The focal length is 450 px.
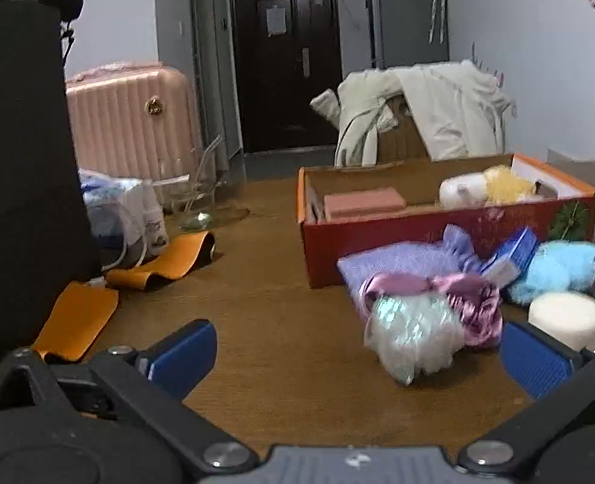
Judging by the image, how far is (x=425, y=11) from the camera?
281.8 cm

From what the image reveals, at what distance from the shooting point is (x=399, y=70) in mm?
1299

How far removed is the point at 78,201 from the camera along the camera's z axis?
0.46m

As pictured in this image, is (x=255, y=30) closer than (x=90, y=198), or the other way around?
(x=90, y=198)

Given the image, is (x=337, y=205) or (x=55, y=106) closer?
(x=55, y=106)

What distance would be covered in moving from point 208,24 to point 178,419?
4409 millimetres

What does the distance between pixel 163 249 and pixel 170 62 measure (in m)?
2.71

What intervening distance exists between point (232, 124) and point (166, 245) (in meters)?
4.31

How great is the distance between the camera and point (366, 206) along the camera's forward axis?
568 mm

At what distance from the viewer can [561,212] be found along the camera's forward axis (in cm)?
41.4

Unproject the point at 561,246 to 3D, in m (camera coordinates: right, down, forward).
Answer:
(0.238, 0.007, 0.360)

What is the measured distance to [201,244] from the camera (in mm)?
527

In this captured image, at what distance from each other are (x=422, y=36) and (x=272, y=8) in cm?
218.4

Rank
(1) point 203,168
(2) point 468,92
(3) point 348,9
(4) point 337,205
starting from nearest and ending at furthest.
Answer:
(4) point 337,205 → (1) point 203,168 → (2) point 468,92 → (3) point 348,9

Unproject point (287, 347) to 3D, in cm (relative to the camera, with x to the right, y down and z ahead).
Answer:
(-0.9, 8.6, 36.0)

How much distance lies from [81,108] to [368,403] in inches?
24.31

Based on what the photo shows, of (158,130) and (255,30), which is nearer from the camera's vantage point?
(158,130)

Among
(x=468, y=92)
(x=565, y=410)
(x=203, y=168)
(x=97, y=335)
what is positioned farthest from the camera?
(x=468, y=92)

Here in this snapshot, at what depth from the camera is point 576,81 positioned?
1294mm

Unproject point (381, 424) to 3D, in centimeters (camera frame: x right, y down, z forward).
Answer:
(5.0, 11.7, 26.8)

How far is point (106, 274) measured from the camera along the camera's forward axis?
1.616 ft

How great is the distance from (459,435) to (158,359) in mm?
208

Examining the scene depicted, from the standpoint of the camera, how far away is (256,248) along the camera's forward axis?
0.56m
